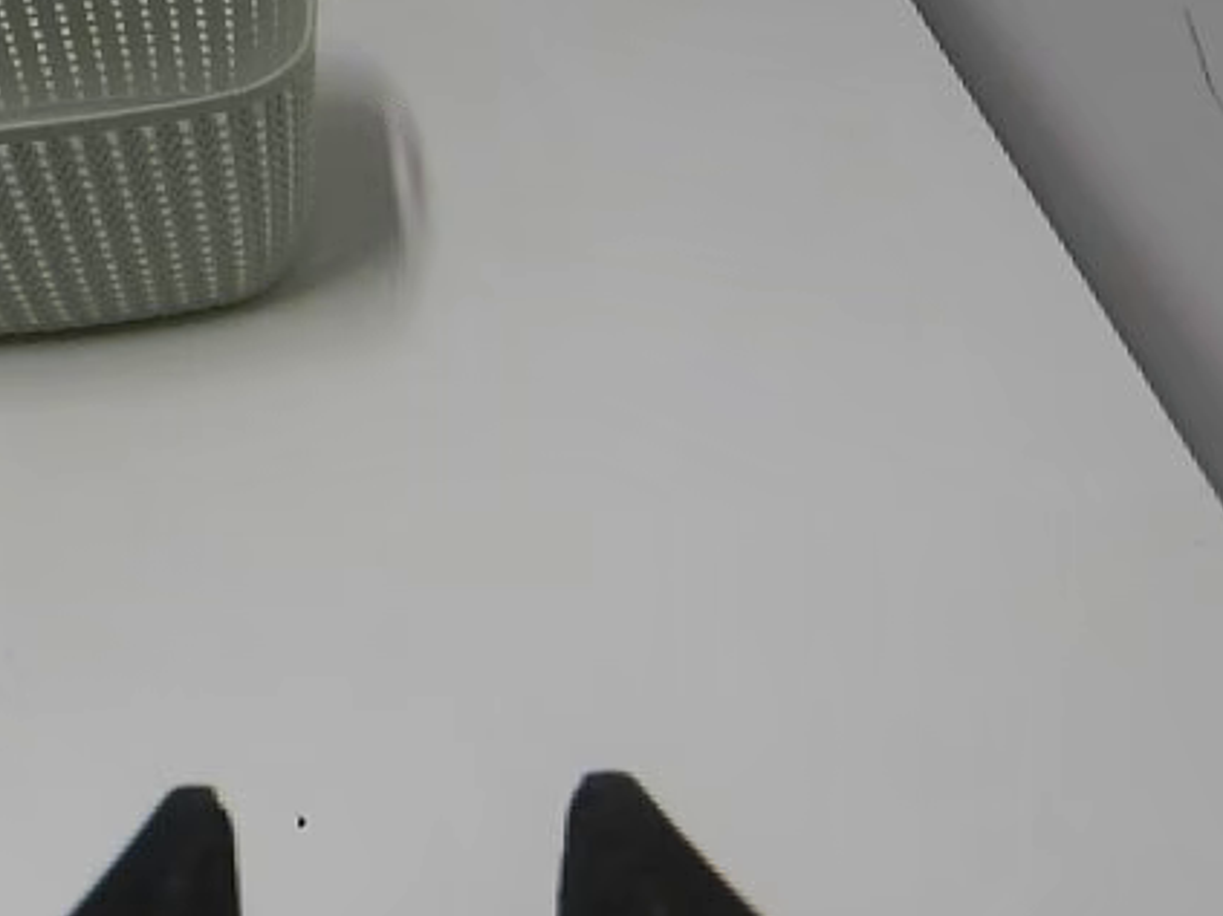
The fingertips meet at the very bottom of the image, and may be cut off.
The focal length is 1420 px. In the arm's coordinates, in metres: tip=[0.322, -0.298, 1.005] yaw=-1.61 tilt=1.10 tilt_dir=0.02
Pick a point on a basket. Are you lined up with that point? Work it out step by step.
Basket: pixel (1, 157)
Going straight down, the gripper lands: below the picture
Error right in the picture ~ -0.126 m
Error up in the picture ~ 0.311 m
Picture right, in the arm's axes = (cos(yaw), sin(yaw)) = (cos(-1.61), sin(-1.61)) = (-0.039, -0.999)
Picture up, in the arm's axes = (-sin(yaw), cos(yaw)) = (0.999, -0.039)
Move = error right * picture right + error up * picture up = -0.126 * (-0.039, -0.999) + 0.311 * (0.999, -0.039) = (0.316, 0.114) m
Goal = tip + move = (0.322, -0.298) + (0.316, 0.114) = (0.638, -0.184) m
Distance to move = sqrt(0.316**2 + 0.114**2) = 0.336 m
Lined up (within 0.02 m)? 0.336 >= 0.02, so no
